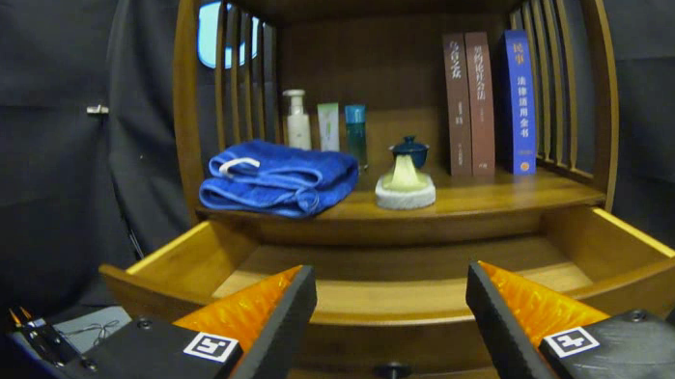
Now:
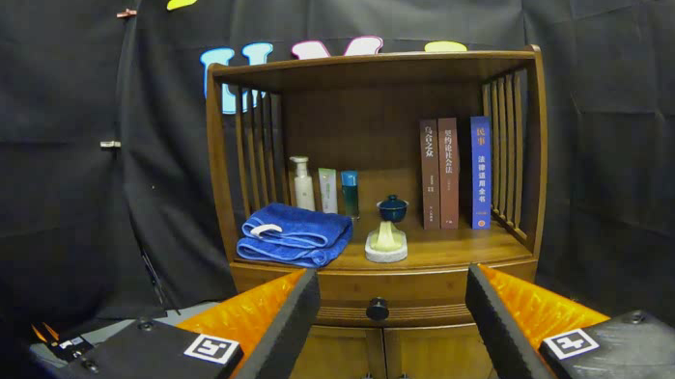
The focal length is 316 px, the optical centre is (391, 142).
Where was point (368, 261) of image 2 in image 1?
[380, 209]
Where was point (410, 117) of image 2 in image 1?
[431, 45]
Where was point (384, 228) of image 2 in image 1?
[402, 162]
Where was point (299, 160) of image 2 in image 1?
[294, 94]
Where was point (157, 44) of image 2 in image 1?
[152, 5]
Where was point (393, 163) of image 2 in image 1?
[410, 101]
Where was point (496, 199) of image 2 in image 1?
[540, 137]
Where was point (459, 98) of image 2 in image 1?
[486, 25]
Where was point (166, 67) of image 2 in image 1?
[159, 26]
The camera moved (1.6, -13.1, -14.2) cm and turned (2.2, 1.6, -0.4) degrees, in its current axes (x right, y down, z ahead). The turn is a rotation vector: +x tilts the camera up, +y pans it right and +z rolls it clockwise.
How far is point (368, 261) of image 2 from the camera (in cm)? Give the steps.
Match in image 1: (380, 209)
Lens distortion: too large to triangulate
Depth by eye ≈ 50.8 cm
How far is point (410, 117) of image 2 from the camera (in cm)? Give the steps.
Match in image 1: (431, 45)
Lens distortion: too large to triangulate
Depth by eye ≈ 80.4 cm
